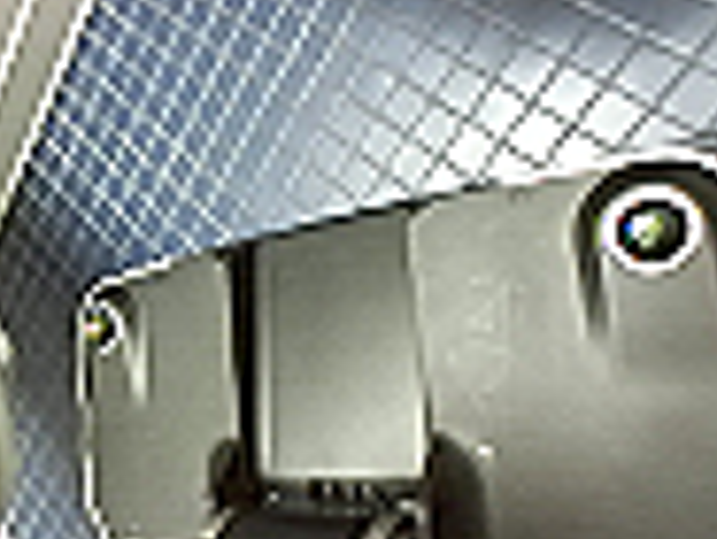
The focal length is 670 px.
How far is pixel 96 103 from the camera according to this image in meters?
1.135

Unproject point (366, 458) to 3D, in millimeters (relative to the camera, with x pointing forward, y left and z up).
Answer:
(590, -5, -164)

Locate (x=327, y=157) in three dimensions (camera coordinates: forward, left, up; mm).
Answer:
(924, 44, 151)

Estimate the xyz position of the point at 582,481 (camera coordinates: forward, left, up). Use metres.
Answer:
(0.495, -0.151, -0.147)

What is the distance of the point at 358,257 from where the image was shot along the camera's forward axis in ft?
2.102

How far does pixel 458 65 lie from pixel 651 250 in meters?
0.427

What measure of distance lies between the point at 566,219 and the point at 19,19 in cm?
98.6

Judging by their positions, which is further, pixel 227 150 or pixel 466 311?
pixel 227 150

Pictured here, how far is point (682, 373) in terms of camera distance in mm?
473

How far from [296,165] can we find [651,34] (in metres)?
0.436

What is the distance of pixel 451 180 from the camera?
84.8 centimetres

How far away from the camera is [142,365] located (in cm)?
70.5

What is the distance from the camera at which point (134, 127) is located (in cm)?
109.2

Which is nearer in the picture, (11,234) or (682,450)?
(682,450)

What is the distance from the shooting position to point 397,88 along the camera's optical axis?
2.876 ft

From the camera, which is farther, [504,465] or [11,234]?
[11,234]

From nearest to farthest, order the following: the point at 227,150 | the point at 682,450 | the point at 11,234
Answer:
1. the point at 682,450
2. the point at 227,150
3. the point at 11,234

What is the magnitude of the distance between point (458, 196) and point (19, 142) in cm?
100.2

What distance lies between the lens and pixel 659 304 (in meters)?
0.481

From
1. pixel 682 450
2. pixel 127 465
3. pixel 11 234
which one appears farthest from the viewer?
pixel 11 234

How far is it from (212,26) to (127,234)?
0.366m

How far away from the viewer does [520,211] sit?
1.704 feet

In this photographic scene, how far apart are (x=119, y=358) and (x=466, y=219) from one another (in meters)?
0.415
